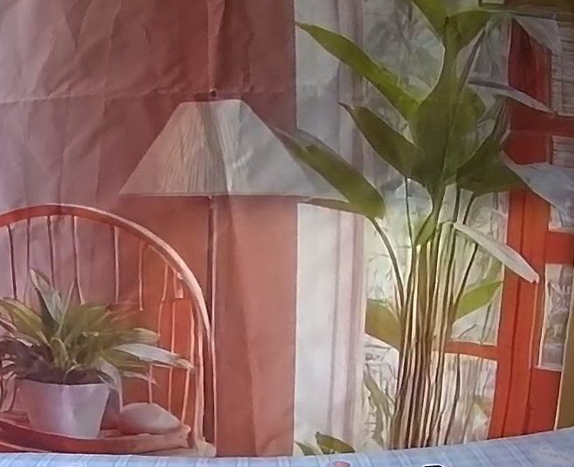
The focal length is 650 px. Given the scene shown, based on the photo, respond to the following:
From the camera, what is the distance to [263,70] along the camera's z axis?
73.6 centimetres

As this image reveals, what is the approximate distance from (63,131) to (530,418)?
699 mm

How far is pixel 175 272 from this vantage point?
0.776 meters

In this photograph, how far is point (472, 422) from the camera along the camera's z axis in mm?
811

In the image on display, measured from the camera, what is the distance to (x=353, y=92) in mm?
744

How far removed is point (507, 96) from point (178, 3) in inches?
15.76

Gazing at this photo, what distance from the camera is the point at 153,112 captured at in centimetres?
74.1

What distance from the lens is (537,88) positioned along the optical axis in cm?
74.3

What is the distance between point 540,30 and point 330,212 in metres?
0.348

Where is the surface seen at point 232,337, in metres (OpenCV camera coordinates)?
(-0.067, 0.128, 0.797)

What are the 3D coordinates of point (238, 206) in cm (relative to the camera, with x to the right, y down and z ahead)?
(-5.6, -3.2, 76.4)

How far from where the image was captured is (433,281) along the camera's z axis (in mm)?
786

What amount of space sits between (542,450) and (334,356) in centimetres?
29.2

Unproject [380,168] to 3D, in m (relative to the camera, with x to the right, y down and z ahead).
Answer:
(0.110, -0.077, 0.761)

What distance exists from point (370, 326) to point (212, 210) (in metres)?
0.239

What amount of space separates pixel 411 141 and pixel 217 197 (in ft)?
0.780

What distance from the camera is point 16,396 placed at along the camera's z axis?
2.635 ft

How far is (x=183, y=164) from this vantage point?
753 mm
